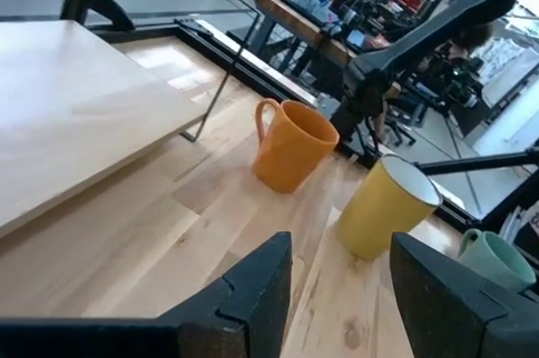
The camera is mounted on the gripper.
Suppose an object were set at the exact midpoint of the green mug at pixel column 492, row 257 and the orange mug at pixel column 300, row 139. Would it show up left of the green mug at pixel column 492, row 257 in the image?
yes

Viewing this photo on a small screen that starts at the top and scrolls down, which of the green mug at pixel column 492, row 257 or the orange mug at pixel column 300, row 139 comes into view last?
the green mug

Which piece, left or right, would the green mug at pixel column 492, row 257 land in if the picture were sliced top to bottom at a point between the orange mug at pixel column 300, row 139 and the green mug at pixel column 492, row 257?
right

